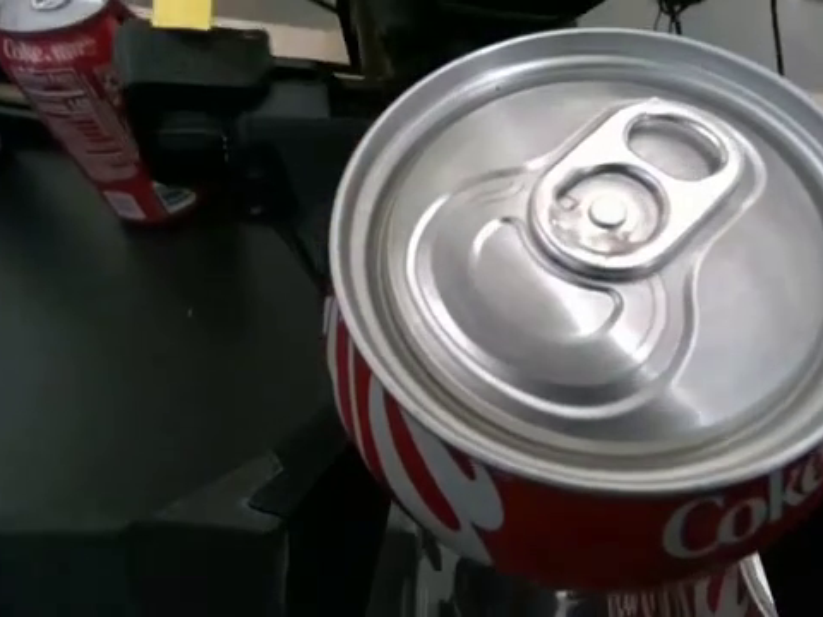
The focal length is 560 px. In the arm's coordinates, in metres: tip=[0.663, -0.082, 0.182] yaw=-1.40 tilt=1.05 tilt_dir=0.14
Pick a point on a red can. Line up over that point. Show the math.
Red can: at (621, 326)
Going straight down, the gripper lands at: (543, 404)
Offset right in the picture: about 0.001 m
Offset up in the picture: about -0.017 m (measured in the arm's xy plane; from this camera angle, the point appears above the landing spot)
Picture right, in the arm's axes = (cos(yaw), sin(yaw)) = (cos(-1.40), sin(-1.40)) = (0.170, -0.985)
Picture up, in the arm's axes = (-sin(yaw), cos(yaw)) = (0.985, 0.170)
Move = offset right * picture right + offset up * picture up = 0.001 * (0.170, -0.985) + (-0.017) * (0.985, 0.170) = (-0.017, -0.004) m
New position = tip + move = (0.663, -0.082) + (-0.017, -0.004) = (0.646, -0.086) m
Length of the move = sqrt((-0.017)^2 + (-0.004)^2) = 0.017 m
Lined up before the move (within 0.02 m)? 0.017 < 0.02, so yes
